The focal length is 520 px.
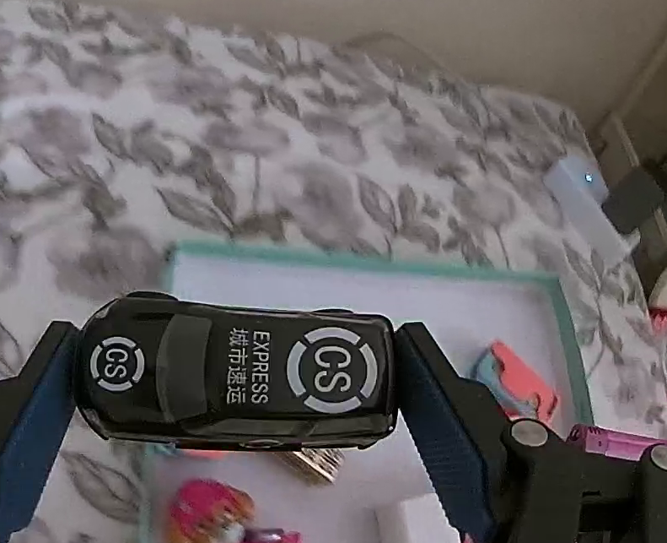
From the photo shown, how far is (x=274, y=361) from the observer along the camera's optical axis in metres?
0.099

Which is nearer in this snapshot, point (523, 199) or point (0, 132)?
point (0, 132)

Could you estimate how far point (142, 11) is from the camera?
471 mm

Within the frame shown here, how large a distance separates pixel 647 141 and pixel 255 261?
2.061 ft

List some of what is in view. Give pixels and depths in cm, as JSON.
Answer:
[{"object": "black toy car", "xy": [240, 380], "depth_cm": 9.6}]

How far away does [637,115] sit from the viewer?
609 mm

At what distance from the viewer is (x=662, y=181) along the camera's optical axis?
401 millimetres

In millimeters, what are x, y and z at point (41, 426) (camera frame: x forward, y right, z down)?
(81, -51, 30)

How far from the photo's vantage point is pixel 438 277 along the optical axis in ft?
1.205

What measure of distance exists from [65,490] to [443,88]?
1.627 ft

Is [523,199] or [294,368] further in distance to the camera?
[523,199]

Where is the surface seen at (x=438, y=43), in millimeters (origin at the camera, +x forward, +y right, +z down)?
(536, 126, -249)

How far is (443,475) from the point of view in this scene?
91 mm

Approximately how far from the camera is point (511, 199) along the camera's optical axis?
0.462m

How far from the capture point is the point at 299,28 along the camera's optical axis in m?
0.511

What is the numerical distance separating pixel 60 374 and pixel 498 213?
415mm

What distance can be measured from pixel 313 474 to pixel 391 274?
0.478ft

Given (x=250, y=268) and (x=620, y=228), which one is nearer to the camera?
(x=250, y=268)
